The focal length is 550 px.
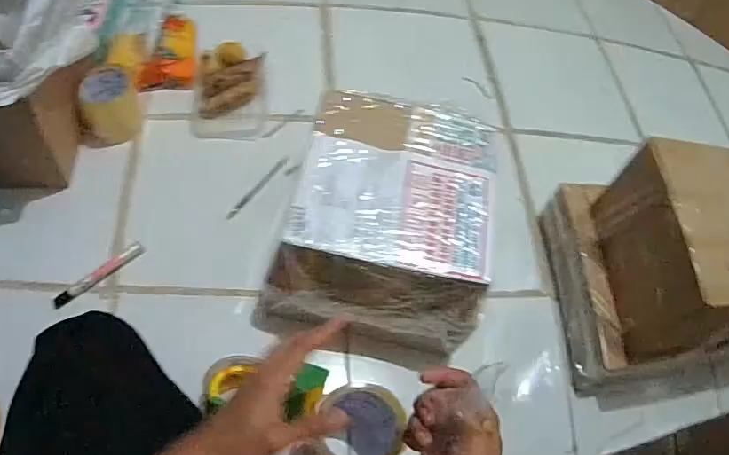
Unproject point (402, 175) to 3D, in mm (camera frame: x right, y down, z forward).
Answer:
(42, -57, 606)

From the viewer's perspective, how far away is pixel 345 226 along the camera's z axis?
563mm

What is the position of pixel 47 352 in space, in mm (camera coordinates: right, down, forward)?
(-329, 133, 494)

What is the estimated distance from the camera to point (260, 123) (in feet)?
2.736

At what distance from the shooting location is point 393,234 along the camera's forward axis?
0.569m

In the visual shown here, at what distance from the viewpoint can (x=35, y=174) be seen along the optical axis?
26.58 inches

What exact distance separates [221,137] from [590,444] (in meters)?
0.711

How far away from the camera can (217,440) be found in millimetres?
370

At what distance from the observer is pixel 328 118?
0.649m

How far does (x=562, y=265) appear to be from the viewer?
0.760 meters

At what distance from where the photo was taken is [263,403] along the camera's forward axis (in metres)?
0.381

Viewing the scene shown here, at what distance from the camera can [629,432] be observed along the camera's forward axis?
0.680m

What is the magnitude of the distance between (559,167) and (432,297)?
17.97 inches

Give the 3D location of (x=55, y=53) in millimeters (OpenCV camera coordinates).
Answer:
(-385, -224, 588)
